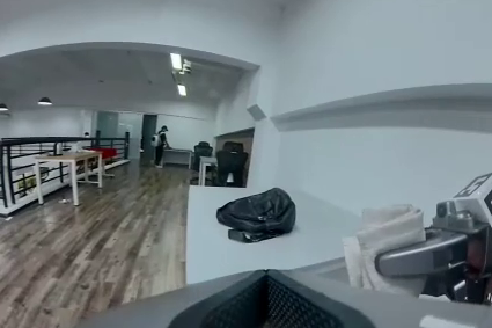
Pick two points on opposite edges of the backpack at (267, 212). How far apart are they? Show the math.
Actual size ≈ 33.6 cm
Opposite edges: (217, 212), (295, 212)
Size in pixels = 295 − 217 = 78 px
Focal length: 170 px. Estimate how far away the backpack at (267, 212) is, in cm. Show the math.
Depth = focal length × actual size / size in pixels = 170 × 33.6 / 78 = 73.2 cm
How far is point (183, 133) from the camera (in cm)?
547.4
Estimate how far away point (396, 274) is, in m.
0.145
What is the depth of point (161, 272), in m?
1.265
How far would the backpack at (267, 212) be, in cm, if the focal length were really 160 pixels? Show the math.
Depth = focal length × actual size / size in pixels = 160 × 33.6 / 78 = 68.9 cm
